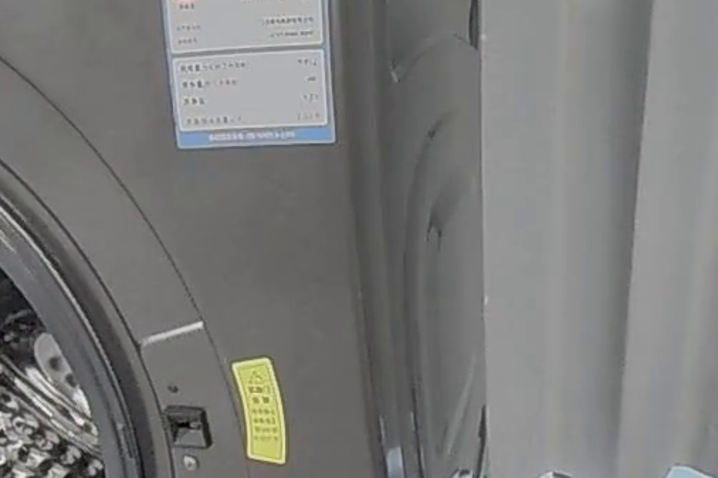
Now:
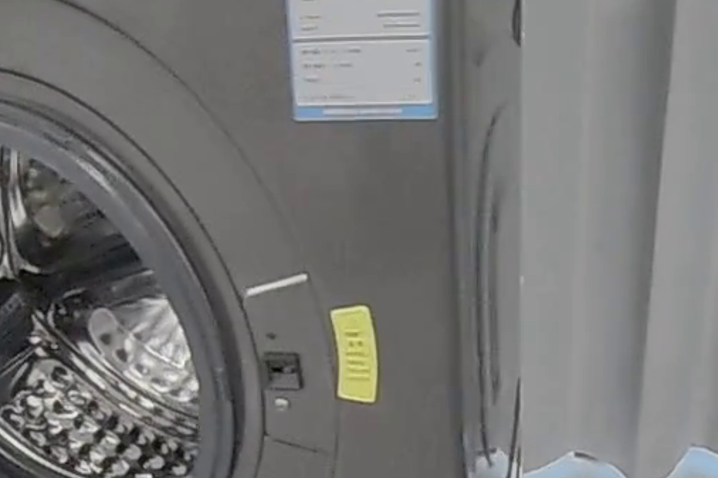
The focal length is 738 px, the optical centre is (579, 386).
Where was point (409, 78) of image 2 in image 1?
[302, 95]
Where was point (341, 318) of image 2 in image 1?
[242, 371]
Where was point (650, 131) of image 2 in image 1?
[627, 138]
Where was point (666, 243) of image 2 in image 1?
[644, 257]
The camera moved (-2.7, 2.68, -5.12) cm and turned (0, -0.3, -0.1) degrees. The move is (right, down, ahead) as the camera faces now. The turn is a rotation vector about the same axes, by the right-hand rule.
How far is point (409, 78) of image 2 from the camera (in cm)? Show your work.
Same point in image 1: (302, 95)
Lens distortion: too large to triangulate
Depth ≈ 31.0 cm
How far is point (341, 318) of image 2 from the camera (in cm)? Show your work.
Same point in image 1: (242, 371)
Lens distortion: too large to triangulate
Depth ≈ 36.4 cm
